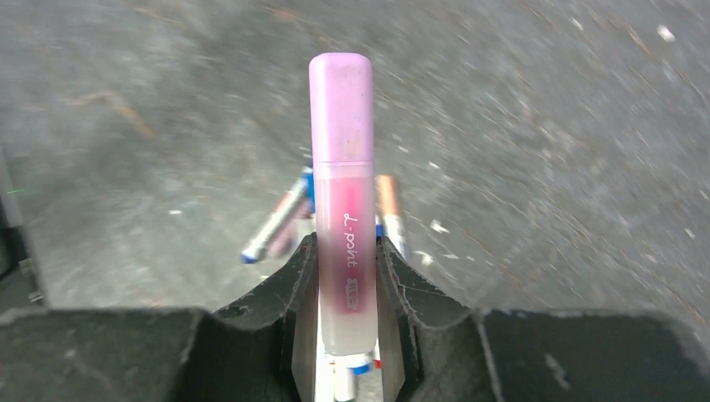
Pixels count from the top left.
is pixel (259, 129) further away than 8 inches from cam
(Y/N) Y
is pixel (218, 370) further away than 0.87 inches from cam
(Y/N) Y
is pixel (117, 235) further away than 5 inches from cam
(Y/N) Y
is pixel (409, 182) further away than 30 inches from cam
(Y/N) N
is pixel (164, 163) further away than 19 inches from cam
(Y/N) N
